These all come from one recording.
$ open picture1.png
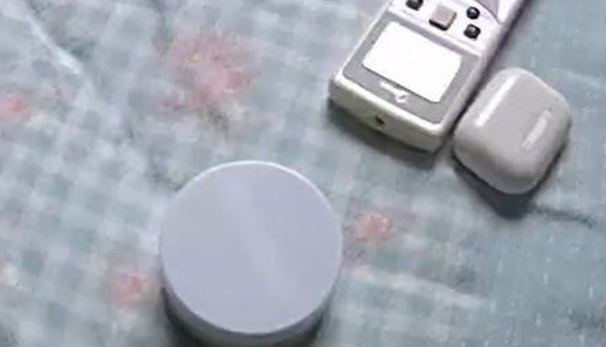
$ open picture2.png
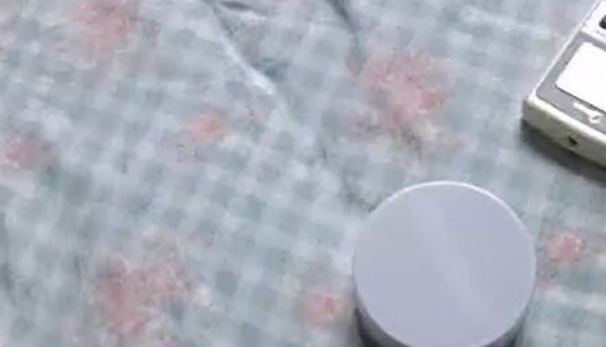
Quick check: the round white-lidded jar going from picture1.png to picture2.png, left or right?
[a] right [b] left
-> a
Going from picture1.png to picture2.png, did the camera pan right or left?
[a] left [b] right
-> a
